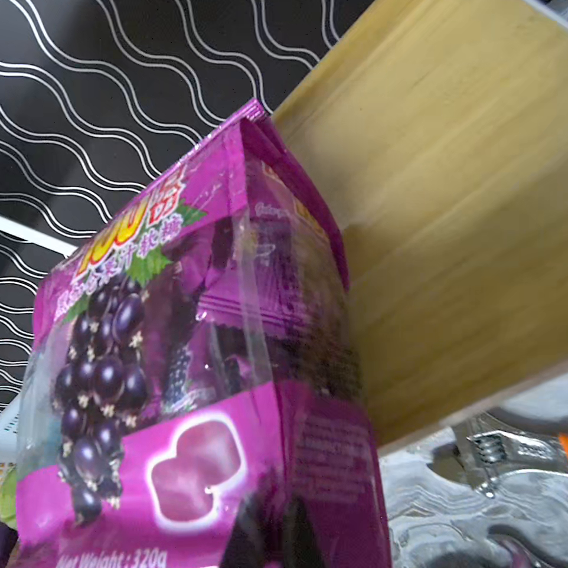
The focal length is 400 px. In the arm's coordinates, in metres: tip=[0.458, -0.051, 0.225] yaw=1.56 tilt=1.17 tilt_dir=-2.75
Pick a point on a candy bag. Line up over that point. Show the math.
Candy bag: at (192, 389)
Where the gripper would land: (518, 529)
Gap right in the picture ≈ -0.012 m
Gap up in the picture ≈ 0.028 m
Picture right, in the arm's axes = (cos(yaw), sin(yaw)) = (cos(1.56), sin(1.56)) = (0.011, 1.000)
Picture up, in the arm's axes = (-sin(yaw), cos(yaw)) = (-1.000, 0.011)
Move = gap right × picture right + gap up × picture up = -0.012 × (0.011, 1.000) + 0.028 × (-1.000, 0.011) = (-0.028, -0.012) m
New position = tip + move = (0.458, -0.051) + (-0.028, -0.012) = (0.430, -0.063) m
Length of the move = √((-0.028)² + (-0.012)²) = 0.030 m
Lined up before the move (within 0.02 m)? 0.030 ≥ 0.02, so no
